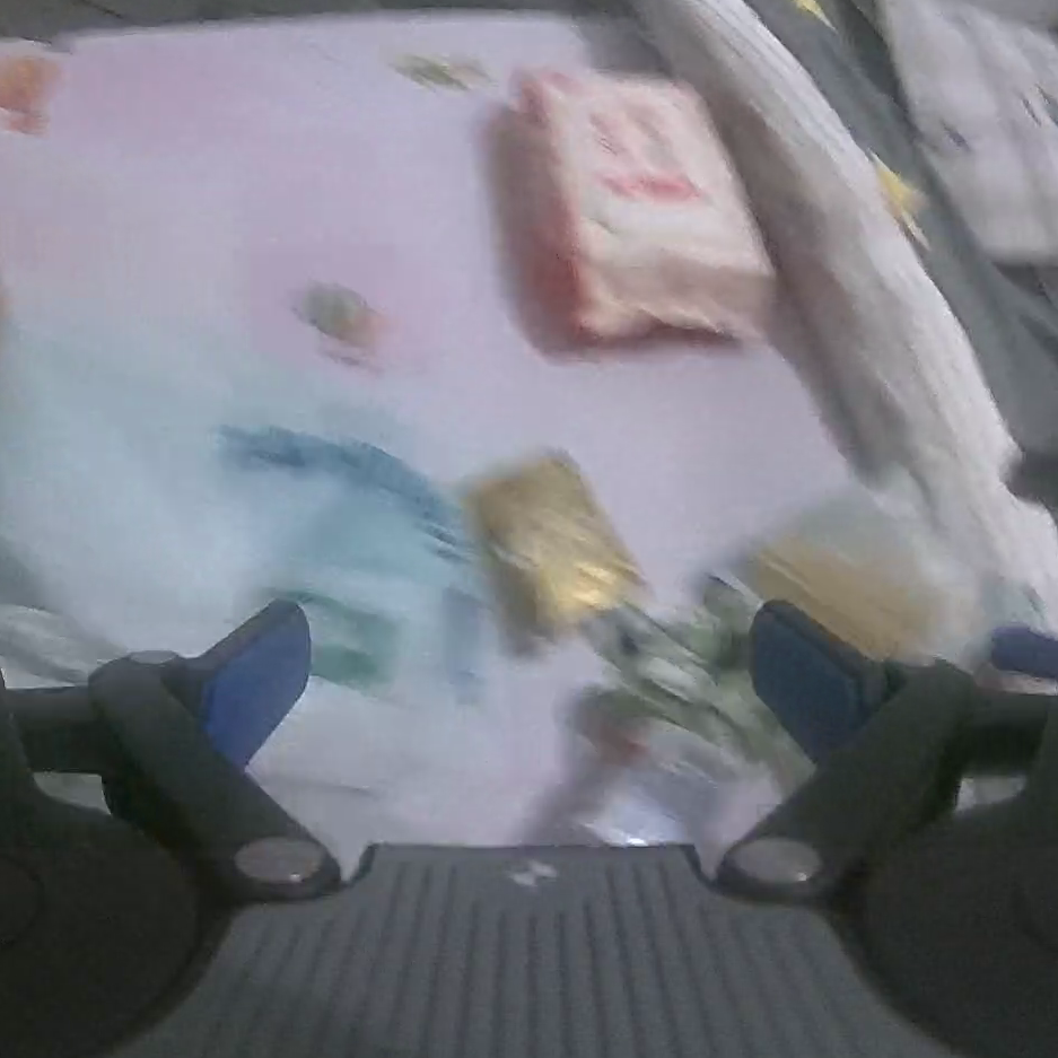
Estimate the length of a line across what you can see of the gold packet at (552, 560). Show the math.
True size ≈ 7.6 cm
Edge pixels: (504, 464), (586, 628)
Size in pixels = √((586 − 504)² + (628 − 464)²) = 183 px
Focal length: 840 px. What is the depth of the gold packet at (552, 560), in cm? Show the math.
Distance = focal length × true size ÷ size in pixels = 840 × 7.6 ÷ 183 = 34.9 cm
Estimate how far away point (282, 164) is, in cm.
45.4
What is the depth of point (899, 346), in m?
0.397
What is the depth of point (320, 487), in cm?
27.2
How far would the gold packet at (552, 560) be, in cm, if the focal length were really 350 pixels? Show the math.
Distance = focal length × true size ÷ size in pixels = 350 × 7.6 ÷ 183 = 14.5 cm
